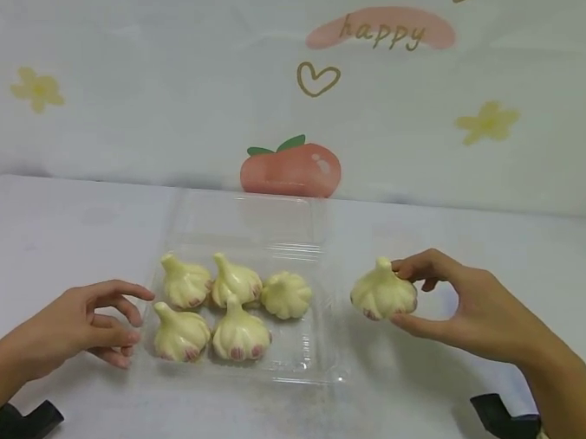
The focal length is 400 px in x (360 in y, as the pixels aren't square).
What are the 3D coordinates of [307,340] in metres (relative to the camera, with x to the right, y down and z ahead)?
(0.015, 0.158, 0.490)

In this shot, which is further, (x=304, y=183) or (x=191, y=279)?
(x=304, y=183)

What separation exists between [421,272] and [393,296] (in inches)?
1.54

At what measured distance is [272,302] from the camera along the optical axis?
1.562ft

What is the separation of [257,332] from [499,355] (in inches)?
8.58

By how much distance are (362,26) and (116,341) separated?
451 mm

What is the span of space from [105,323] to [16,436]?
125 millimetres

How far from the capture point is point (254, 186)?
646 millimetres

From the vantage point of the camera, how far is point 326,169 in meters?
0.63

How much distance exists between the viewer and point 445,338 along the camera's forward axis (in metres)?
0.40

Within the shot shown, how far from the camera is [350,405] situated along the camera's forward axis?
1.458 feet

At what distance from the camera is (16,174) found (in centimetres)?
61.3

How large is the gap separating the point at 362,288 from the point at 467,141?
0.30 metres

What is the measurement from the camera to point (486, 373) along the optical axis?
1.642 feet

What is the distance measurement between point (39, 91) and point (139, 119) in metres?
0.14

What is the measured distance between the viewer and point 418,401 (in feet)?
1.52

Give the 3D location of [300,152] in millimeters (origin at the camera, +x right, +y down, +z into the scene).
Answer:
(10, -112, 612)

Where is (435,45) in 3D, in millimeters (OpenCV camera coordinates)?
(157, -218, 479)

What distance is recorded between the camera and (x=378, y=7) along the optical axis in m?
0.45
